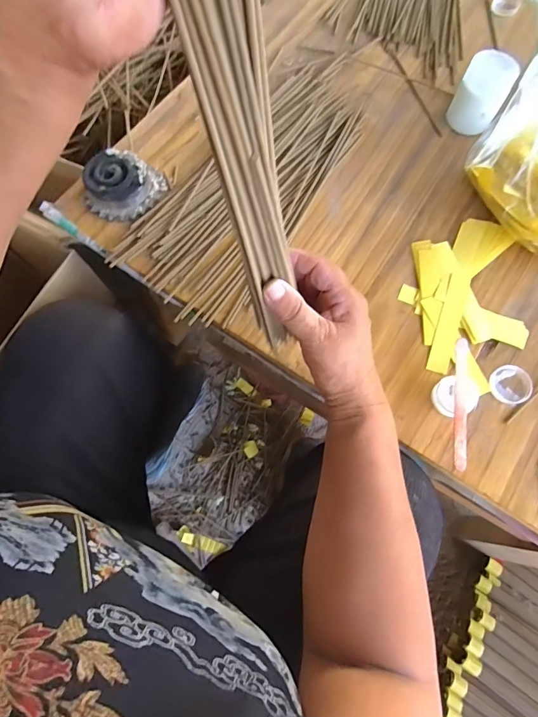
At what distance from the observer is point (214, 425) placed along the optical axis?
2.663ft

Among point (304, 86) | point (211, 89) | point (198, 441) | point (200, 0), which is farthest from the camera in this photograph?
point (198, 441)

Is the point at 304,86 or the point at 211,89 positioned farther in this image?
the point at 304,86

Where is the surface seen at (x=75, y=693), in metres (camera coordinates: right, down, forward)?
(-0.076, 0.132, 0.157)

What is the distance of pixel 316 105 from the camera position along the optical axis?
50.1cm

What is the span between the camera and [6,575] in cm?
18.6

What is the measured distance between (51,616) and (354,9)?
75.7cm

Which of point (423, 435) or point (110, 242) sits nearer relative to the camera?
point (423, 435)

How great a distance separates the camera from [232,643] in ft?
0.732

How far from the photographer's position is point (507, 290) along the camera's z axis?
426 millimetres

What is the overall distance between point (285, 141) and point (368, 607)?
48.1 cm

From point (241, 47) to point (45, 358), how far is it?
0.327 metres

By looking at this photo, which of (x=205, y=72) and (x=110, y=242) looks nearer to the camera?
(x=205, y=72)

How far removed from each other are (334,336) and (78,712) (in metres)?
0.229

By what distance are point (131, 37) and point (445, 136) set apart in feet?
1.570

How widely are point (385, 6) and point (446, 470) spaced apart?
635mm

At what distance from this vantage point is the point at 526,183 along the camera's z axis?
1.351 feet

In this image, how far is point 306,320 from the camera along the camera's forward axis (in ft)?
0.894

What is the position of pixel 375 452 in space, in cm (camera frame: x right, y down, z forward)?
(7.6, 6.7, 28.2)

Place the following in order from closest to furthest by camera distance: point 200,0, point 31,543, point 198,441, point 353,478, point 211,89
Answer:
point 200,0 → point 211,89 → point 31,543 → point 353,478 → point 198,441

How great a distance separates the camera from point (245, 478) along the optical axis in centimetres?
77.4

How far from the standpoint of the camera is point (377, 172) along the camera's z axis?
47.9cm

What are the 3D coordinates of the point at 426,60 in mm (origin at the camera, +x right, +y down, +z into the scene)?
(212, -403, 536)
